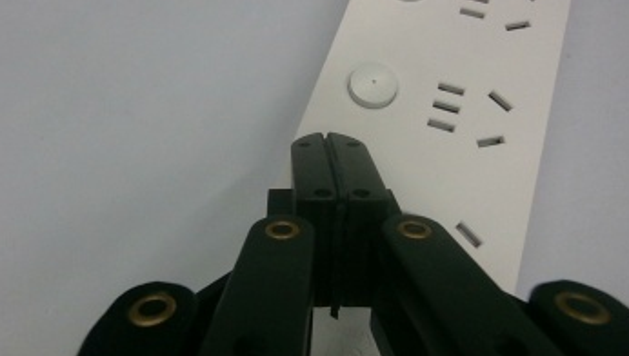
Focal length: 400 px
is pixel (559, 31) more distant from the lens than pixel (357, 286)
=> yes
is pixel (99, 117) more distant from the lens than the strip @ (468, 108)
=> yes
is pixel (193, 93) more distant from the lens than pixel (502, 160)
=> yes
is pixel (86, 77) more distant from the lens than pixel (397, 229)
=> yes
